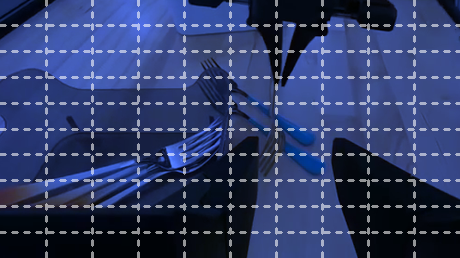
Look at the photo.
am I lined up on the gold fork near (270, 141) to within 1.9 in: nope
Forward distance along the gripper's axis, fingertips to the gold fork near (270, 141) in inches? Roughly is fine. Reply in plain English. Along where the gripper points, the separation between its tips and the gold fork near (270, 141) is 7 in.
